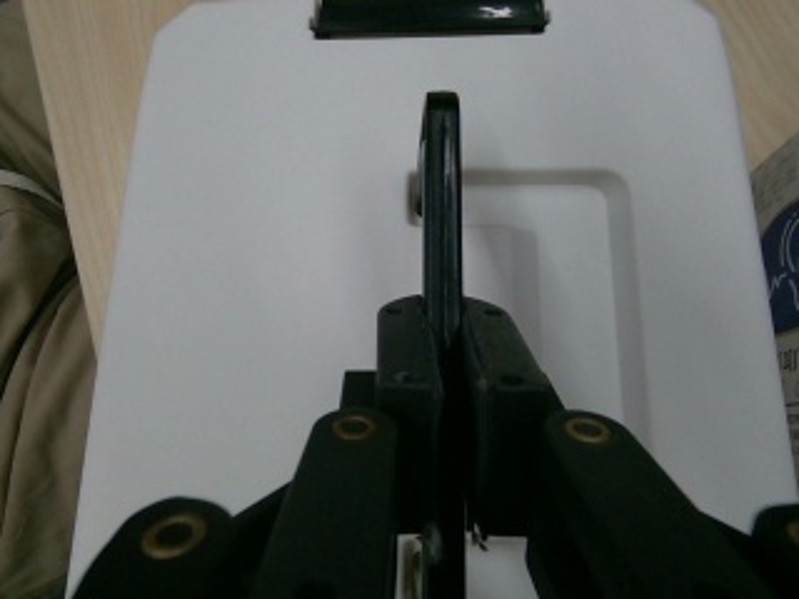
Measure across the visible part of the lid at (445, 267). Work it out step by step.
Real size ≈ 16.7 cm
Endpoints: (111, 296), (755, 241)
Apparent size = sqrt((755 - 111)^2 + (296 - 241)^2) = 646 px
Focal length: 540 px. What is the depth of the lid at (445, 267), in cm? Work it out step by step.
Depth = focal length * real size / apparent size = 540 * 16.7 / 646 = 14.0 cm
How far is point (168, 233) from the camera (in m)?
0.145
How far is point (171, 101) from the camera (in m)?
0.156
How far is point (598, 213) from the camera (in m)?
0.147
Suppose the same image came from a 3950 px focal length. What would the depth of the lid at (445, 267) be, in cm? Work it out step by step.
Depth = focal length * real size / apparent size = 3950 * 16.7 / 646 = 102.1 cm
